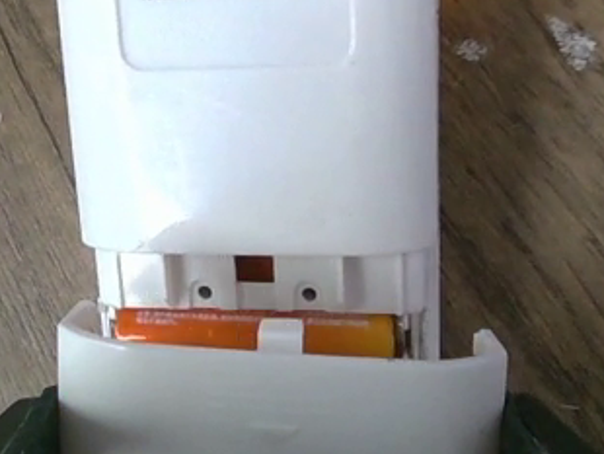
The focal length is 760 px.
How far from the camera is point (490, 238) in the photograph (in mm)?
127

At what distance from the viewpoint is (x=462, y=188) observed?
129 mm

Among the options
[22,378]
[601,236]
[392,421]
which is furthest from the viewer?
[22,378]

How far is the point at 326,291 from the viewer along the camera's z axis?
87mm

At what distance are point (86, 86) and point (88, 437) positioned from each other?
0.040 meters

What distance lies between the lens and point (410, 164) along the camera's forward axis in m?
0.087

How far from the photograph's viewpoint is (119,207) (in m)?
0.087

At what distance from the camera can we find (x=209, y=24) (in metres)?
0.086

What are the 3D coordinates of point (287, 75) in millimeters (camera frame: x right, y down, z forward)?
(-2, -17, 85)

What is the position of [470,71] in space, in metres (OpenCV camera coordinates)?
(0.029, -0.027, 0.129)

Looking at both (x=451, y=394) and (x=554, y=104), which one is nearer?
(x=451, y=394)

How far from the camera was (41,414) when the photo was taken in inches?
3.41

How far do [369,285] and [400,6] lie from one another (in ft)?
0.106

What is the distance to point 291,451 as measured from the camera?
84mm

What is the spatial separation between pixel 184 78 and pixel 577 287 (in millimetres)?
73

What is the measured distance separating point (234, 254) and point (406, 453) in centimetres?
2.8

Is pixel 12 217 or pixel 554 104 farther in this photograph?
pixel 12 217

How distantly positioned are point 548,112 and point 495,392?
5.7 centimetres

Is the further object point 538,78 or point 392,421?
point 538,78

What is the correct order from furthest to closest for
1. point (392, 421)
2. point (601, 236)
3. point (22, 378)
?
point (22, 378)
point (601, 236)
point (392, 421)

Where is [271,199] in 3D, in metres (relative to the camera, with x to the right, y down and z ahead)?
(-0.003, -0.003, 0.085)

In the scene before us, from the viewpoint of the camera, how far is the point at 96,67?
0.289 feet

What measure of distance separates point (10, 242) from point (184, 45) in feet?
0.288
